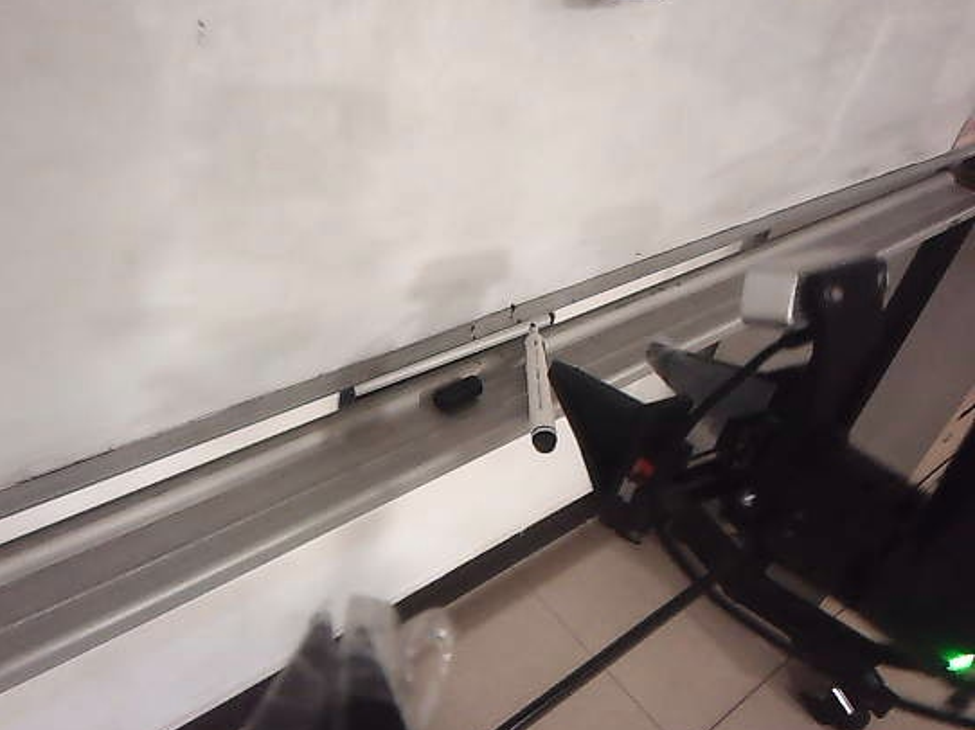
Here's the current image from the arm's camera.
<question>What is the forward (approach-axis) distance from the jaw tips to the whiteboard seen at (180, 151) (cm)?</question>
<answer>approx. 26.0 cm</answer>
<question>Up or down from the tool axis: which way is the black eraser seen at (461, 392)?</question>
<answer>down</answer>
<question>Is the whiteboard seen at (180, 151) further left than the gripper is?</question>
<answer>yep</answer>
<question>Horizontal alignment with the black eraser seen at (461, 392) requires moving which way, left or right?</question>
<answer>right</answer>
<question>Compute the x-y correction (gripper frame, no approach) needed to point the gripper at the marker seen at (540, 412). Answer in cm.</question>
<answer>right by 8.7 cm, down by 22.4 cm</answer>
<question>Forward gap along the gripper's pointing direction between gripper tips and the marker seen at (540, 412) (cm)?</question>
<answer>approx. 36.7 cm</answer>
